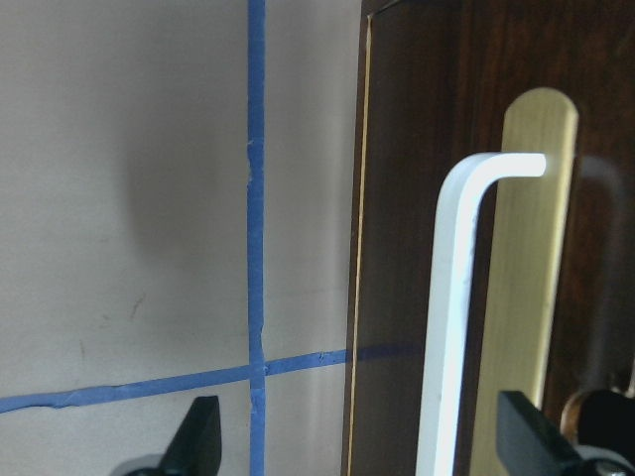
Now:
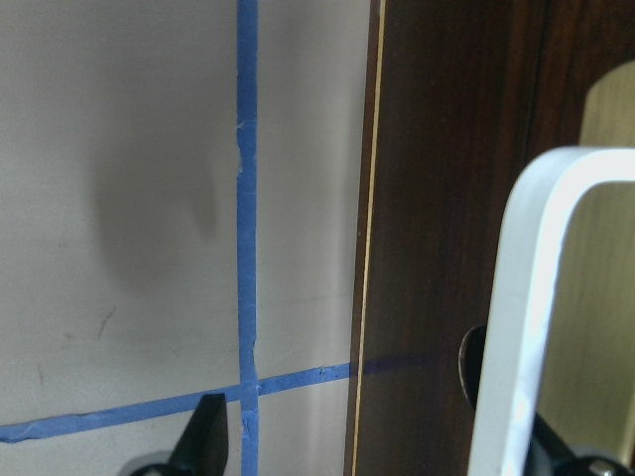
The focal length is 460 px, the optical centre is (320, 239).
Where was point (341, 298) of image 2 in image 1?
[338, 291]
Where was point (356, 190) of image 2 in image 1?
[350, 197]
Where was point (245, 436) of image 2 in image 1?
[254, 412]
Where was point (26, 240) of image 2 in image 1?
[74, 236]
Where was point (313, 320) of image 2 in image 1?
[312, 310]
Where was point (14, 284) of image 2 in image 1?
[64, 272]
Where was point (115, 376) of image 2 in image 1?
[143, 353]
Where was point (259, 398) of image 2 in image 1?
[266, 378]
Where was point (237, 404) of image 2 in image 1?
[246, 382]
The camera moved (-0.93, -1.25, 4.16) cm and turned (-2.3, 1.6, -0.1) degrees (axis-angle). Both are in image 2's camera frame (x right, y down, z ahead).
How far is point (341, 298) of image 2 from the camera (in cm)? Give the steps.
Match in image 1: (338, 291)
Lens distortion: small
With the camera's turn undone = (338, 291) rotated by (2.3, -1.6, 0.1) degrees = (325, 272)
Parallax in y = 272 - 298 = -26 px
Pixels from centre = 272 - 239 = 33 px
Depth = (focal length * move down - pixels from centre * move ahead) / parallax = (460 * (-1.25) - 33 * 4.16) / (-26) = (-575 - 137.28) / (-26) = -712.28 / (-26) = 27.4 cm
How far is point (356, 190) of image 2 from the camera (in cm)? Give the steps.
Match in image 1: (350, 197)
Lens distortion: small
With the camera's turn undone = (350, 197) rotated by (2.3, -1.6, 0.1) degrees = (337, 178)
Parallax in x = 337 - 356 = -19 px
Pixels from centre = 337 - 320 = 17 px
Depth = (focal length * move right - pixels from centre * move ahead) / parallax = (460 * (-0.93) - 17 * 4.16) / (-19) = (-427.8 - 70.72) / (-19) = -498.52 / (-19) = 26.2 cm
